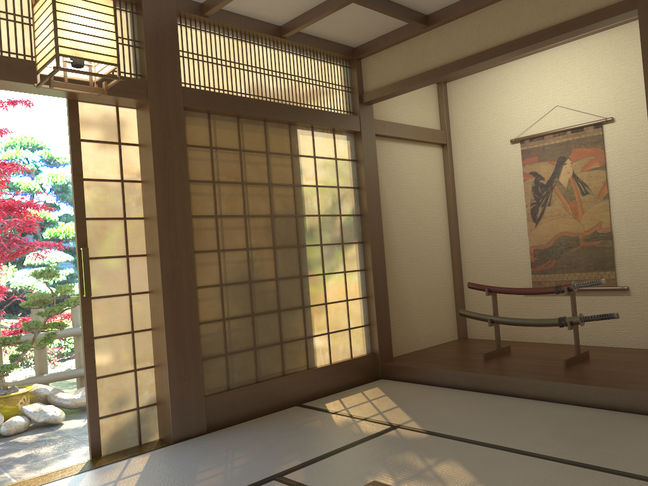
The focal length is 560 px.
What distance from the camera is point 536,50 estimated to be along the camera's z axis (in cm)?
527

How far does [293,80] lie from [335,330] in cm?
213

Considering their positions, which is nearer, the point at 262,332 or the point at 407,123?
the point at 262,332

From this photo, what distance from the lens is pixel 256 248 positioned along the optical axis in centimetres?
429

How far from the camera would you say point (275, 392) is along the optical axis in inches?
168

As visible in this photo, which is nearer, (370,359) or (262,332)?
(262,332)

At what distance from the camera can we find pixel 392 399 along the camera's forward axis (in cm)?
425

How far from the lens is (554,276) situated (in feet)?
17.3

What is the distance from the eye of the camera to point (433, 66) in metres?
4.57

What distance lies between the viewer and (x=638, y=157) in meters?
4.73

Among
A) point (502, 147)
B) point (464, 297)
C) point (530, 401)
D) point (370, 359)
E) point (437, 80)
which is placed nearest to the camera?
point (530, 401)

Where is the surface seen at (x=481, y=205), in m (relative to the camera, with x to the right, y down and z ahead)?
(1.63, -0.38, 5.83)

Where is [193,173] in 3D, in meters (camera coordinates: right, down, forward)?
(-0.92, -0.49, 3.96)

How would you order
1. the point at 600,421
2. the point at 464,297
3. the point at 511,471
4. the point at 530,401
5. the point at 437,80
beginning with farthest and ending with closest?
the point at 464,297
the point at 437,80
the point at 530,401
the point at 600,421
the point at 511,471

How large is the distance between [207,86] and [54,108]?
6453 millimetres

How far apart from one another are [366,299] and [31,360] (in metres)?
6.42

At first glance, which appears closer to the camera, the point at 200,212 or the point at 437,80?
the point at 200,212

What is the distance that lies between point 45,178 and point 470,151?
272 inches

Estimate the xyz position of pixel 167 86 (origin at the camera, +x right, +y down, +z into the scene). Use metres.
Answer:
(-1.05, -1.05, 3.77)

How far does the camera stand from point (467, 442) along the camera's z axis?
3.20 m

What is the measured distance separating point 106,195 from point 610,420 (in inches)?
135

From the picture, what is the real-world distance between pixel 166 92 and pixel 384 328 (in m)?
2.75

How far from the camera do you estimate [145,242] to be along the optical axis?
379 centimetres
